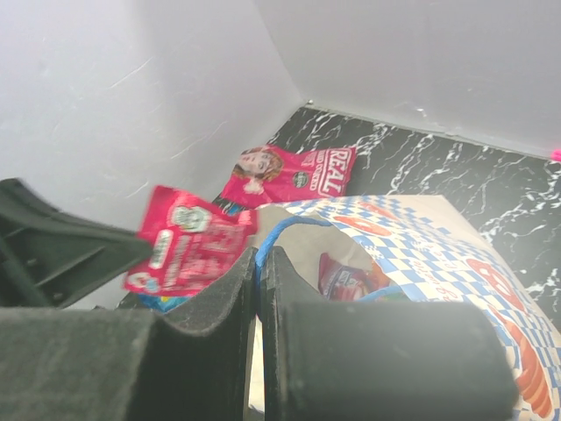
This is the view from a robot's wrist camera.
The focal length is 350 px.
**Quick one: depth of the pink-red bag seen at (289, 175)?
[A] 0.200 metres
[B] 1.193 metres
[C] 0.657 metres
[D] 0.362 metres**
[C]

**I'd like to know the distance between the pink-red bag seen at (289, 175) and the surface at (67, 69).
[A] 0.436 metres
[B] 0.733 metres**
[A]

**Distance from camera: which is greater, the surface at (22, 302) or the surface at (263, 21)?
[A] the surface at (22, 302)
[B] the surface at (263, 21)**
[B]

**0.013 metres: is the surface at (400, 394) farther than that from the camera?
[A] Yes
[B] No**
[A]

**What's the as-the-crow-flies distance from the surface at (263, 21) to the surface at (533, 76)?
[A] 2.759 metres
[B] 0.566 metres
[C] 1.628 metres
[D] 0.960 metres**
[B]

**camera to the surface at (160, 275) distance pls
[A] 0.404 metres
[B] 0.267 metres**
[B]

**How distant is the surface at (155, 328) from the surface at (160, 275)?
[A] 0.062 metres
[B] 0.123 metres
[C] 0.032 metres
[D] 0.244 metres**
[D]

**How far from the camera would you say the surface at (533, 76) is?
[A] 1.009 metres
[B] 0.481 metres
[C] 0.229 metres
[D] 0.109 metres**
[B]

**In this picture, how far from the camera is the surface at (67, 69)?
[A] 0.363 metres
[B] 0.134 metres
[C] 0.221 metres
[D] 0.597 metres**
[D]

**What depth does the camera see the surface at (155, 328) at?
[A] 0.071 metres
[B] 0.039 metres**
[B]

